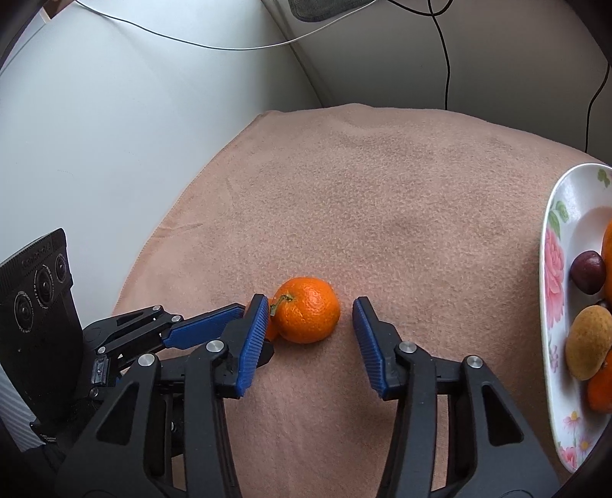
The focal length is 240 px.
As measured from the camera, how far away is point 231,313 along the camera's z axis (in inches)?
5.47

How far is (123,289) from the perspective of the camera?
0.253m

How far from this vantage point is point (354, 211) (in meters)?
0.161

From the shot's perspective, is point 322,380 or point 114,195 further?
point 114,195

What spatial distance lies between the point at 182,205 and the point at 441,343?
32.0 cm

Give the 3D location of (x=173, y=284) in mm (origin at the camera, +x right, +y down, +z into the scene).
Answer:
(-137, 44, 210)

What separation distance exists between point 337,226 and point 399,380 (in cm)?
11.3

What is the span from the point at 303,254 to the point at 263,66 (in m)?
0.349

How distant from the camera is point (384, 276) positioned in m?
0.128

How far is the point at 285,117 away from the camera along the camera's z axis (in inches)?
11.71

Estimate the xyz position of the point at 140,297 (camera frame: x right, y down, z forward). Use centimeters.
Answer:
(-20.3, 6.8, 22.8)

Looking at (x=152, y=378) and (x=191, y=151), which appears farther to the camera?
(x=191, y=151)

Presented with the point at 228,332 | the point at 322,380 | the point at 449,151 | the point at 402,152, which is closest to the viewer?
the point at 228,332

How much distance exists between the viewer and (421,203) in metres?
0.139

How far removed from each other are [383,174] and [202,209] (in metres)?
0.205

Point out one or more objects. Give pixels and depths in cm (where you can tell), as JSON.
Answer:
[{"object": "floral plate", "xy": [554, 290]}, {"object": "larger stemmed tangerine", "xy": [308, 310], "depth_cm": 11.1}]

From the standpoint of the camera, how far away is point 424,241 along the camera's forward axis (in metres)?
0.127

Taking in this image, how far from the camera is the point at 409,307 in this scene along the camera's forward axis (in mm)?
112
